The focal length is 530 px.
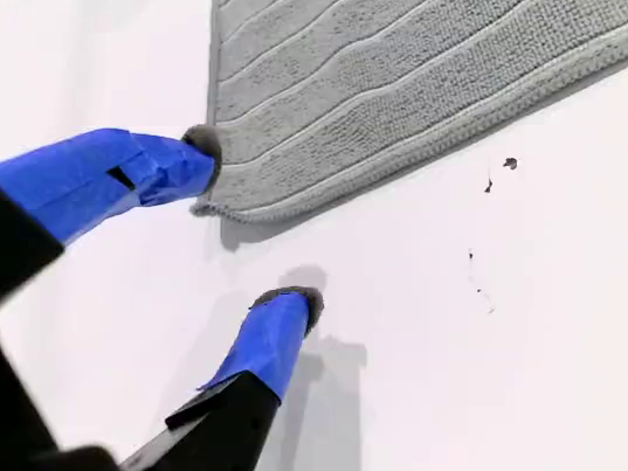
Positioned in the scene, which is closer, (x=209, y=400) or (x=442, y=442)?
(x=209, y=400)

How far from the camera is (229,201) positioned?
0.206 m

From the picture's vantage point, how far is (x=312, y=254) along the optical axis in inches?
7.13

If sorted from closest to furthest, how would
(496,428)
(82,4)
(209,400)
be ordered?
(209,400) → (496,428) → (82,4)

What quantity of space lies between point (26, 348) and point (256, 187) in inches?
5.98

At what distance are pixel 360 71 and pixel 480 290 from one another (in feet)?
0.306

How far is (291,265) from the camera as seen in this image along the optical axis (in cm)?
18.5

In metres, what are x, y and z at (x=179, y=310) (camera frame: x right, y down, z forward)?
(-0.052, 0.029, 0.209)

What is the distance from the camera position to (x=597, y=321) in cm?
12.4

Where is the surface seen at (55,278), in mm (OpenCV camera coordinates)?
(-128, 22, 271)

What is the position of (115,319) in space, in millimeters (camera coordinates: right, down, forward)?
(-85, 36, 231)

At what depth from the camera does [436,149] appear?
6.48 inches

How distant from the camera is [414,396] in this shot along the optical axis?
0.145m

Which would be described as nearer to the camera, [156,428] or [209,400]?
[209,400]

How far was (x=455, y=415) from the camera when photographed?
137 millimetres

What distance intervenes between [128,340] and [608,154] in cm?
18.7

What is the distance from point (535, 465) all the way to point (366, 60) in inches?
5.54

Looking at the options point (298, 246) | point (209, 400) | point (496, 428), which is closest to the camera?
point (209, 400)

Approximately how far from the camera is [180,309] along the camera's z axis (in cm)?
20.9

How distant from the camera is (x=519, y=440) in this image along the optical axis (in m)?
0.126

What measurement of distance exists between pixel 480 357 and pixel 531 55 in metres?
0.089

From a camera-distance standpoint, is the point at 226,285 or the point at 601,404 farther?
the point at 226,285

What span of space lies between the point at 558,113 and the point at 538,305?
0.055 meters
